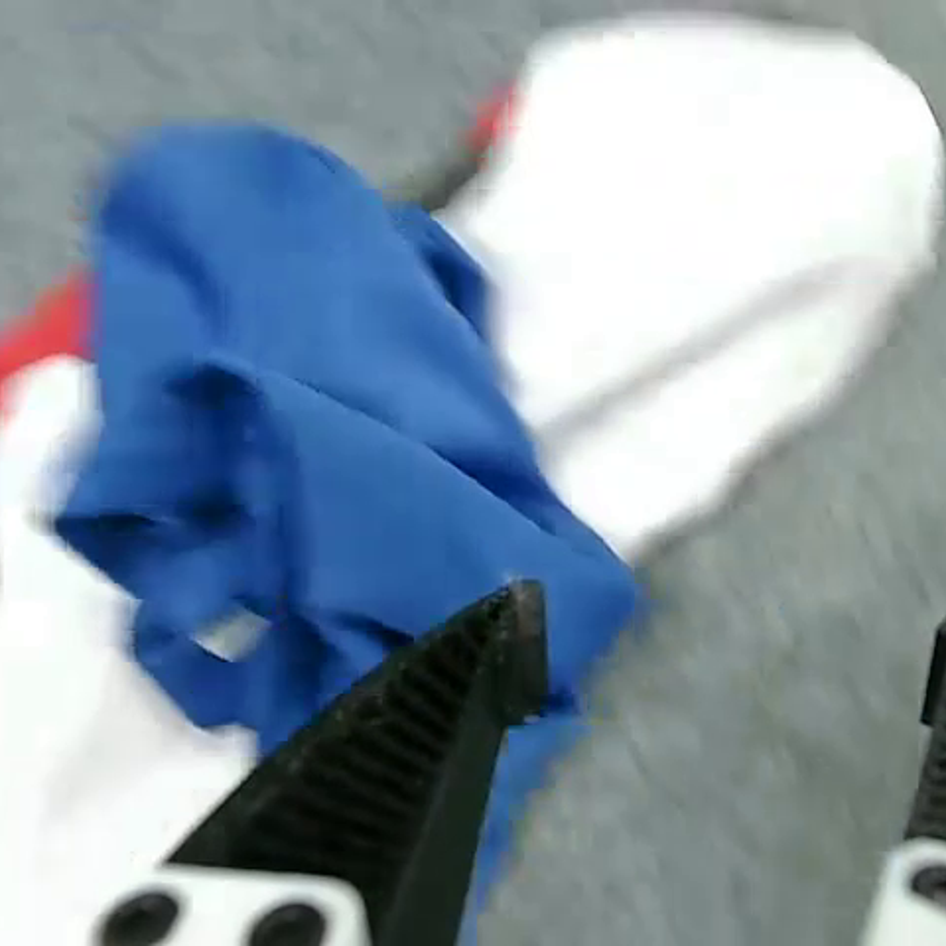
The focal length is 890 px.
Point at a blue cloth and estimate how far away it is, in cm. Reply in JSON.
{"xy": [312, 458], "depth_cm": 22.7}
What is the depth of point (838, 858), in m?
0.293
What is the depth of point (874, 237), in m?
0.329
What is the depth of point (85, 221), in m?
0.296
